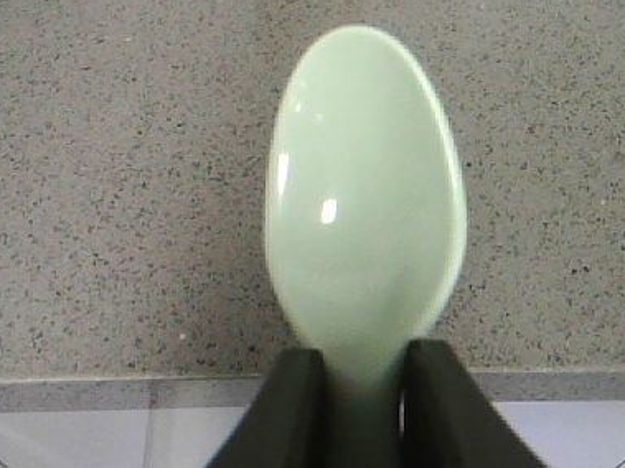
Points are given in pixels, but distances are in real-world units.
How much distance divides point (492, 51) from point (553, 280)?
0.141 meters

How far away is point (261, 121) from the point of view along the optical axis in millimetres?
418

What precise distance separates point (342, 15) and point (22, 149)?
184mm

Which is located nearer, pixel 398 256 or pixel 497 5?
pixel 398 256

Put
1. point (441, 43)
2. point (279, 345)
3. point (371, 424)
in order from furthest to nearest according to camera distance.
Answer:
1. point (441, 43)
2. point (279, 345)
3. point (371, 424)

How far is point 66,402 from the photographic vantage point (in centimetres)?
37.4

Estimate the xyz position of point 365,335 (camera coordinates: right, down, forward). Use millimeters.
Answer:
(8, 15, 120)

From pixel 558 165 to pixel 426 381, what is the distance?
1.064 ft

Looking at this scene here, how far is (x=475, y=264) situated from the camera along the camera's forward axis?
0.377 m

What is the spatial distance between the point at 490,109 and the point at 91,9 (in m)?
0.228

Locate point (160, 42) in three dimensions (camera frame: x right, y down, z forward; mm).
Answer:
(-83, -105, 445)

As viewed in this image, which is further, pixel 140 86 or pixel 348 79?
pixel 140 86

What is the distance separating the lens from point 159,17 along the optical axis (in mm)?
454

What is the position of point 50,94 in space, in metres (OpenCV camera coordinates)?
(-0.135, -0.072, 0.428)

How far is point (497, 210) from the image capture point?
391 millimetres

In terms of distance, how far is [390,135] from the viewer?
0.127 m

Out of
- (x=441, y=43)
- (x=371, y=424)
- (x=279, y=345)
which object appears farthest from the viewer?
(x=441, y=43)

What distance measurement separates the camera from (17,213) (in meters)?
0.394

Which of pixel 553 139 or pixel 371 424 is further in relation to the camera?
pixel 553 139

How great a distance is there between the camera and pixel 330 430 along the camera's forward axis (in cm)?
11.6

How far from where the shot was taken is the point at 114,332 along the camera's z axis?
36.4cm

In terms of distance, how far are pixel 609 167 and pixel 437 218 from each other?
12.22 inches
